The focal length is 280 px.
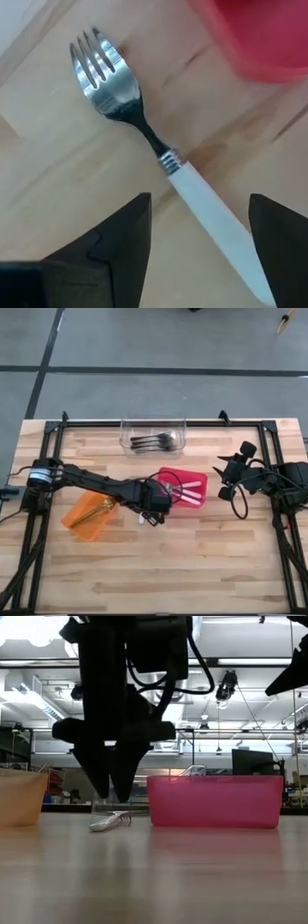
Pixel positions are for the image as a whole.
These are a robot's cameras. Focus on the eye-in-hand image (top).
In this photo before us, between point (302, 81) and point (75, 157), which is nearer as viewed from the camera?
point (302, 81)

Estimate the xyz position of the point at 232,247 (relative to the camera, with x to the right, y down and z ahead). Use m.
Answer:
(0.038, 0.045, 0.130)

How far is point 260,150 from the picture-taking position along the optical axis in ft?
0.432

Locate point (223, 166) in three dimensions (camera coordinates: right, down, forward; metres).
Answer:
(0.035, 0.006, 0.136)

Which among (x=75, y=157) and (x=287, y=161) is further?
(x=75, y=157)

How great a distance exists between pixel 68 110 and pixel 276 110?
4.18 inches

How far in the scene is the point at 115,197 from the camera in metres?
0.150

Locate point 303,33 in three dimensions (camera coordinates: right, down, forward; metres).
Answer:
(0.069, -0.055, 0.122)

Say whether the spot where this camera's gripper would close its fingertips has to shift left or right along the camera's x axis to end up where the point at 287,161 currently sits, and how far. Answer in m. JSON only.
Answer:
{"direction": "right", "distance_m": 0.046}

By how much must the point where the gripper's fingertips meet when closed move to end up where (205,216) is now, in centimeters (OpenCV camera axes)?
(0.6, 1.0, 2.3)

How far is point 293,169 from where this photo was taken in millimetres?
129

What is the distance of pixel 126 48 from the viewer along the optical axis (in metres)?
0.141

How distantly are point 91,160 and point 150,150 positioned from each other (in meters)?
0.033

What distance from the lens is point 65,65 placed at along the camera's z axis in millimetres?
149

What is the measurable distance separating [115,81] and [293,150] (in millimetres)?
91

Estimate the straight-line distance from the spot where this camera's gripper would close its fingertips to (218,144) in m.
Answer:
0.040

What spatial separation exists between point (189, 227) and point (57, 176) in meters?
0.076

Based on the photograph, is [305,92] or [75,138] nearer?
[305,92]

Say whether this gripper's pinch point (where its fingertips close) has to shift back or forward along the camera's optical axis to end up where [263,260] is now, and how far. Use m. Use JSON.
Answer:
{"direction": "back", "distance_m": 0.019}

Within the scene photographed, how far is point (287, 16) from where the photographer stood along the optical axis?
0.123 metres

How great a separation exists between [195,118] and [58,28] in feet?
0.281

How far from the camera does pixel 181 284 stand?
0.146 m

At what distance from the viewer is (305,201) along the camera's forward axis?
0.424 feet

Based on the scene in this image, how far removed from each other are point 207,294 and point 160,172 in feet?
0.229

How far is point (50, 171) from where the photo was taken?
0.156m
